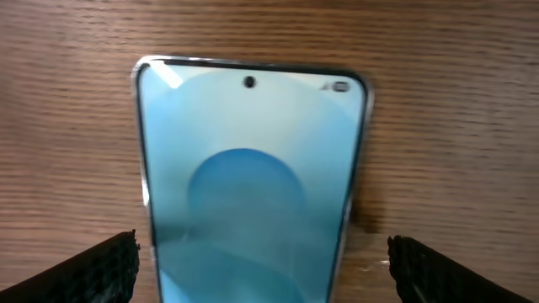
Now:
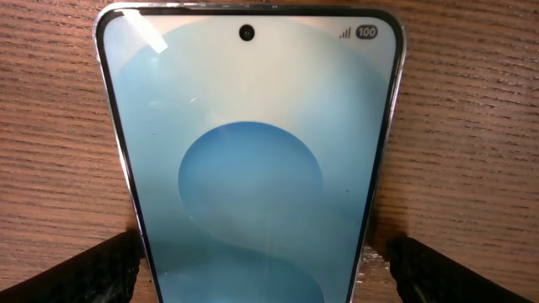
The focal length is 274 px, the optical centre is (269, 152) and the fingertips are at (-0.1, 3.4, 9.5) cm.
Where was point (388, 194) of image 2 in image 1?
[385, 207]
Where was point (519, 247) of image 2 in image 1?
[513, 248]
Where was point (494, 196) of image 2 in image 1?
[480, 203]
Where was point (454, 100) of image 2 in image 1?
[427, 125]
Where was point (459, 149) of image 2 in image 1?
[440, 164]
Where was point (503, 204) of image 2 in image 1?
[490, 210]
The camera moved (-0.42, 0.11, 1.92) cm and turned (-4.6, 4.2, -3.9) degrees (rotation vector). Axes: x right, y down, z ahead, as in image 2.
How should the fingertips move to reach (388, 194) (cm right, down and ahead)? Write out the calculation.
In image 1: (385, 207)
Lens distortion: small
With the camera's turn undone = (385, 207) rotated by (4.6, -4.2, 3.9) degrees = (358, 190)
Parallax in x = 358 - 388 = -30 px
Pixels from centre = 358 - 269 = 89 px
Depth = (focal length * move right - pixels from centre * move ahead) / parallax = (274 * (-0.42) - 89 * 1.92) / (-30) = (-115.08 - 170.88) / (-30) = -285.96 / (-30) = 9.5 cm
Right of the camera = (x - centre x) * depth / focal length = (388 - 269) * 9.5 / 274 = 4.1 cm
Down from the camera = (y - centre y) * depth / focal length = (194 - 152) * 9.5 / 274 = 1.5 cm
Offset = (right, down, depth) - fingertips = (4.1, 1.5, 9.5) - (-0.1, 3.4, 9.5) = (4.2, -1.9, 0.0) cm
Between the fingers? maybe
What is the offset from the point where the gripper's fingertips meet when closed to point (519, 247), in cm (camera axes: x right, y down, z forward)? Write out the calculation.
In image 1: (513, 248)
Lens distortion: small
With the camera's turn undone = (513, 248) rotated by (4.6, -4.2, 3.9) degrees = (468, 233)
Parallax in x = 468 - 519 = -51 px
Pixels from centre = 468 - 269 = 199 px
Depth = (focal length * move right - pixels from centre * move ahead) / parallax = (274 * (-0.42) - 199 * 1.92) / (-51) = (-115.08 - 382.08) / (-51) = -497.16 / (-51) = 9.7 cm
Right of the camera = (x - centre x) * depth / focal length = (519 - 269) * 9.7 / 274 = 8.9 cm
Down from the camera = (y - centre y) * depth / focal length = (247 - 152) * 9.7 / 274 = 3.4 cm
Offset = (right, down, depth) - fingertips = (8.9, 3.4, 9.7) - (-0.1, 3.4, 9.5) = (9.0, 0.0, 0.2) cm
Between the fingers? no
